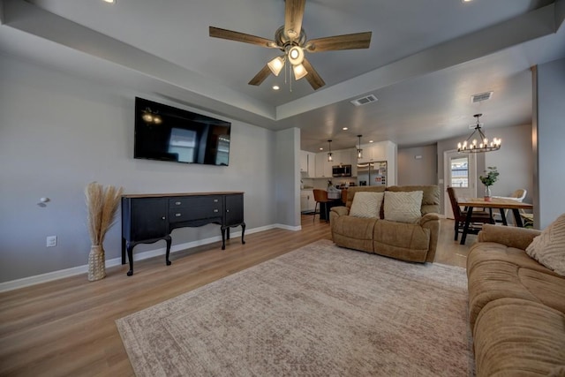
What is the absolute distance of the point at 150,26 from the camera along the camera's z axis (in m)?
2.14

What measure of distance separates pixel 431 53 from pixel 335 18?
1.35 meters

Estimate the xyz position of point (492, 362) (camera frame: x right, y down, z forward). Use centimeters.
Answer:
(74, 62, 72)

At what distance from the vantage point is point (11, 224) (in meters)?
2.15

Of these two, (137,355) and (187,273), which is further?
(187,273)

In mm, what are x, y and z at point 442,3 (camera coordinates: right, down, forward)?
(1463, -1693, 1870)

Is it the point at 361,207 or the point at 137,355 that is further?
the point at 361,207

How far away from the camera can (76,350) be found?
1.33 m

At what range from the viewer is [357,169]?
22.4ft

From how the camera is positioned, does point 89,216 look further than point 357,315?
Yes

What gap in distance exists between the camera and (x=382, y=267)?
8.36 ft

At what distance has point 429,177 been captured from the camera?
6824mm

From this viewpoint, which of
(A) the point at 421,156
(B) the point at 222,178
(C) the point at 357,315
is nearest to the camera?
(C) the point at 357,315

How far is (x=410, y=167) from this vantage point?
23.8 ft

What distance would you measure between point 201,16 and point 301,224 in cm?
454

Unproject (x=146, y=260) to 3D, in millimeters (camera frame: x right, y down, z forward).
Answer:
(-1974, 1035, 2965)

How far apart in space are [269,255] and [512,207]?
3657 mm

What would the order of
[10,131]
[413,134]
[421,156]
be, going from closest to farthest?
1. [10,131]
2. [413,134]
3. [421,156]

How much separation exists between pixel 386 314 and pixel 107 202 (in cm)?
316

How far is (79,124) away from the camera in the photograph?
8.31 feet

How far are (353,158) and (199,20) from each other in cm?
598

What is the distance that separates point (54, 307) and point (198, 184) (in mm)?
2255

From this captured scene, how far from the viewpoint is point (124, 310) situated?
5.73 ft
